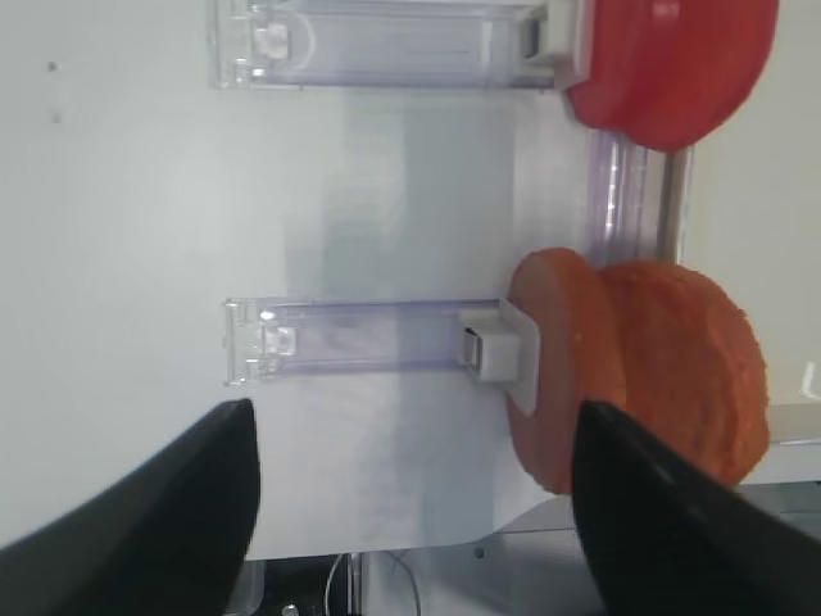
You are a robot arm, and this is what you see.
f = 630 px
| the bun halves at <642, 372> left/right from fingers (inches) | 3.6 to the right |
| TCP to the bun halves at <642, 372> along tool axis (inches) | 4.5 |
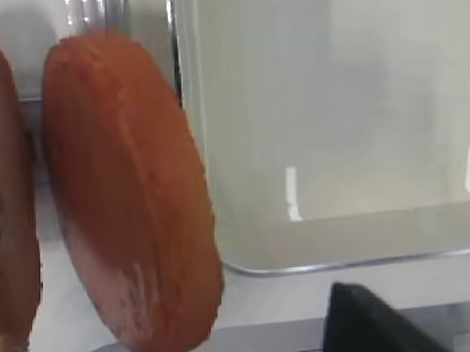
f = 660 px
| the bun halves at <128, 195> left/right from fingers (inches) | 0.3 to the left |
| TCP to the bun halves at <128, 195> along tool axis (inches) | 1.8 |
